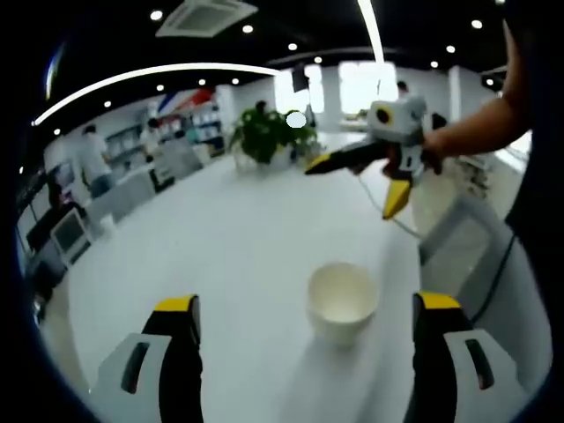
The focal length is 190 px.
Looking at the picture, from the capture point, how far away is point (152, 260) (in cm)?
37.8

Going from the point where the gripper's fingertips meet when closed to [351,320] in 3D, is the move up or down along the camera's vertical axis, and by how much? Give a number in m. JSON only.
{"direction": "down", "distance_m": 0.040}

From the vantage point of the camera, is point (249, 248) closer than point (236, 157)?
Yes

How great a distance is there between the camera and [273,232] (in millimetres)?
448

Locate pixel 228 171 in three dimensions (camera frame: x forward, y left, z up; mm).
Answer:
(944, 391, 244)

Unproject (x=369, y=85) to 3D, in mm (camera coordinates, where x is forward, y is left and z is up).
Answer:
(3897, -1848, 3506)

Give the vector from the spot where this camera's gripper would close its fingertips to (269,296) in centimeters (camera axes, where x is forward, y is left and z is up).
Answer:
(16.9, 5.1, -8.4)

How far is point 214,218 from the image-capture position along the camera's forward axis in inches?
20.93

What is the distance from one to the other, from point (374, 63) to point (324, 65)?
1.416m

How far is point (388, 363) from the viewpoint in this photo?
0.170 meters

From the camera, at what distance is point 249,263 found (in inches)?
14.37

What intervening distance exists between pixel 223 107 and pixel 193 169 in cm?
476.7

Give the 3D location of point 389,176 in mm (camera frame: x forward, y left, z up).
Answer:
(289, -150, 68)

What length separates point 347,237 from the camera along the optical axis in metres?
0.404

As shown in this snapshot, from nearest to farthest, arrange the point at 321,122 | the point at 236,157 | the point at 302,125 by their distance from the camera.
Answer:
the point at 302,125 → the point at 236,157 → the point at 321,122

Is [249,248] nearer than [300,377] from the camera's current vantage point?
No

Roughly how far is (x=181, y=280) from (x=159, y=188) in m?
2.637

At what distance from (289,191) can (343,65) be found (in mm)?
5356

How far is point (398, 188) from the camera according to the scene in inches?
7.01

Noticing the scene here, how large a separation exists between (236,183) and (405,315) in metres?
0.753

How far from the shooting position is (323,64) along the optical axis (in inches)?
159.06

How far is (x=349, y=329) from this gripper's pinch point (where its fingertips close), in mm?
73

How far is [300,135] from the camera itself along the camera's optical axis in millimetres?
749

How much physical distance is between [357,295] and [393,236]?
0.270m

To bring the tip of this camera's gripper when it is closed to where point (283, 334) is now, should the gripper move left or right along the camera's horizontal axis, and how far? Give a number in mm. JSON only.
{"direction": "left", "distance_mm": 23}

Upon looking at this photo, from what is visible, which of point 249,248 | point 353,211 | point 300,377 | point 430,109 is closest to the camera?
point 300,377
